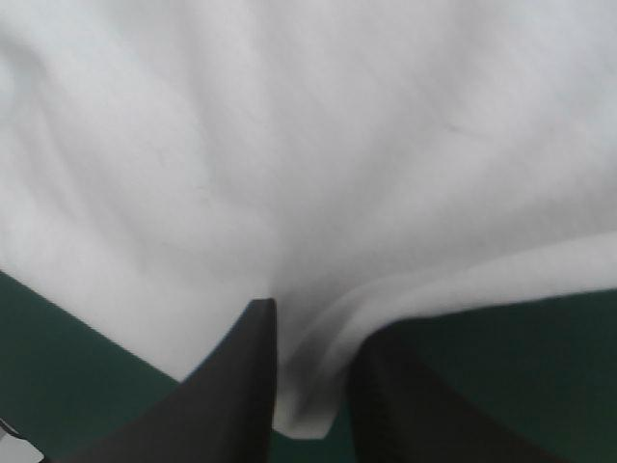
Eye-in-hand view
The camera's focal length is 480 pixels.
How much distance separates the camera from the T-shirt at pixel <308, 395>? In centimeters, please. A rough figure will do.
Estimated at 12 centimeters.

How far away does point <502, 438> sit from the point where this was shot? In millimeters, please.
About 66 millimeters from the camera.

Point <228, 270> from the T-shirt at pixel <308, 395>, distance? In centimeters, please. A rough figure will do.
Straight line: 4 centimeters.

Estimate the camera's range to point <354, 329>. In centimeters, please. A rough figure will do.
It's about 11 centimeters away.

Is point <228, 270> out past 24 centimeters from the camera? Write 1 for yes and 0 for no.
0

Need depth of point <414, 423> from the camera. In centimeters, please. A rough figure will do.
Roughly 7 centimeters from the viewpoint.

